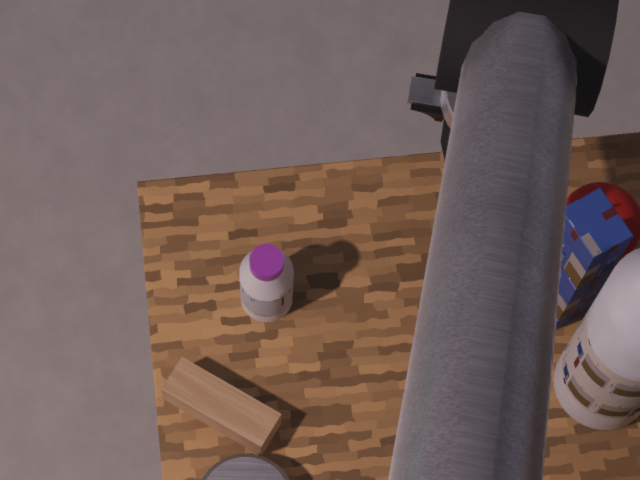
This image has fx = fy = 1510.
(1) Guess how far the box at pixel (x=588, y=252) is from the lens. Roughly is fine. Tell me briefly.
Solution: 1.2 m from the camera.
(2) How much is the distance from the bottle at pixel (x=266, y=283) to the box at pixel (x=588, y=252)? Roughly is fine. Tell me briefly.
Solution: Roughly 0.3 m.
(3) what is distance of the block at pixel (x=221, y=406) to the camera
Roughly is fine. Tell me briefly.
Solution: About 1.3 m.
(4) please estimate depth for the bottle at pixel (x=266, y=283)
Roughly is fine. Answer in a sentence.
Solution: That's 1.3 m.
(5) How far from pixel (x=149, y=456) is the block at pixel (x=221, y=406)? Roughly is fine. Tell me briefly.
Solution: 0.9 m
